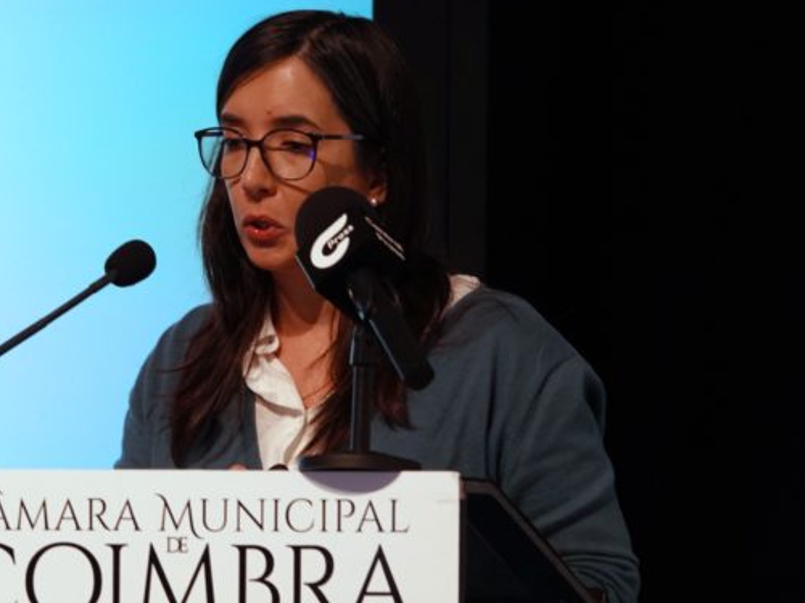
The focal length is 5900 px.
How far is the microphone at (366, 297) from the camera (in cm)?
538.0
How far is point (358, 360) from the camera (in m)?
5.322
